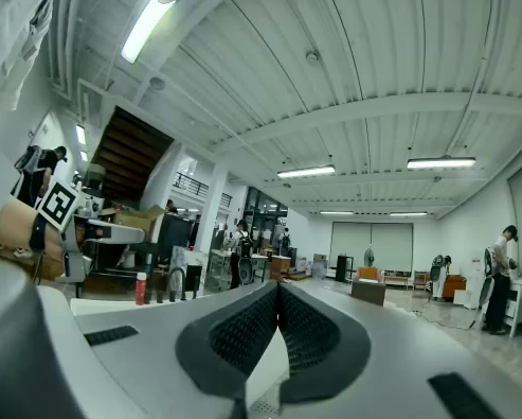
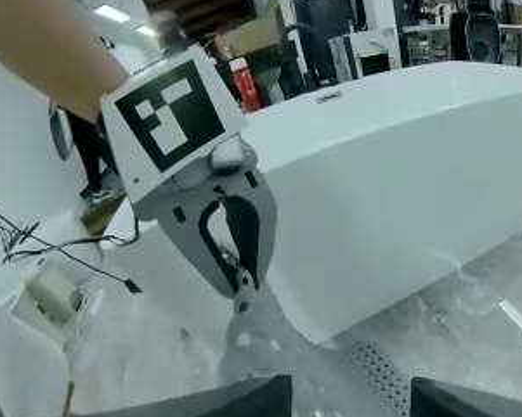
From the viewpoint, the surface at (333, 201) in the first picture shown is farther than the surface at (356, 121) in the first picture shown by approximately 358 cm.
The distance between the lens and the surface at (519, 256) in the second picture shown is 63 cm.
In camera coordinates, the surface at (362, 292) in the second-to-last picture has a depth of 191 cm.
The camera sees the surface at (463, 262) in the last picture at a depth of 71 cm.
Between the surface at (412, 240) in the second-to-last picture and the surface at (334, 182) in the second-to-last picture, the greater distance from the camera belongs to the surface at (412, 240) in the second-to-last picture.
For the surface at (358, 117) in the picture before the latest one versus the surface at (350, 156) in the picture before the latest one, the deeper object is the surface at (350, 156) in the picture before the latest one.
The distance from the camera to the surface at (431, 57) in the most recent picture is 271 cm.
